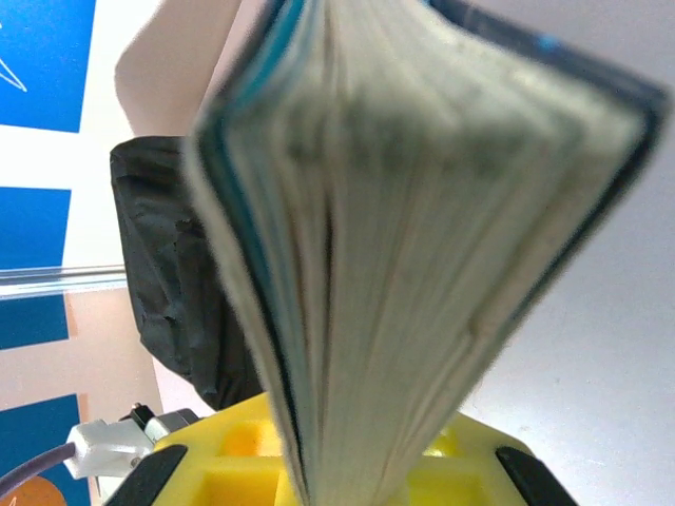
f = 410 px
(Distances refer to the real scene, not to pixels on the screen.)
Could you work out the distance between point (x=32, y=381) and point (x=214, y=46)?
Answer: Around 66.0cm.
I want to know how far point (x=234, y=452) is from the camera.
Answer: Around 7.0cm.
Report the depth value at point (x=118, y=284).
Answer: Around 88.4cm.
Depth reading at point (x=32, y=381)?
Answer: Around 73.1cm.
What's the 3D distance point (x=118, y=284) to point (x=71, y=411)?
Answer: Around 26.4cm.
